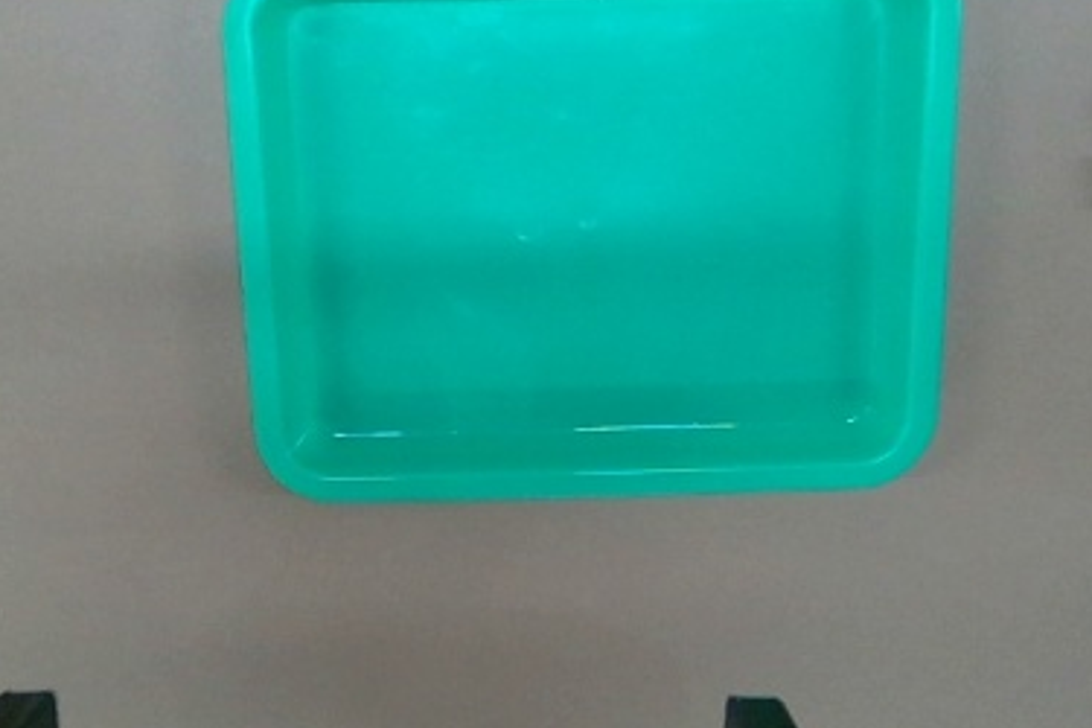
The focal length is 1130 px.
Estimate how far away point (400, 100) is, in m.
0.539
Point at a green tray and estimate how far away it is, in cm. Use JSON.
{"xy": [595, 202], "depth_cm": 54.8}
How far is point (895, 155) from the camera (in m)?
0.531
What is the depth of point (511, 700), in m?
0.611
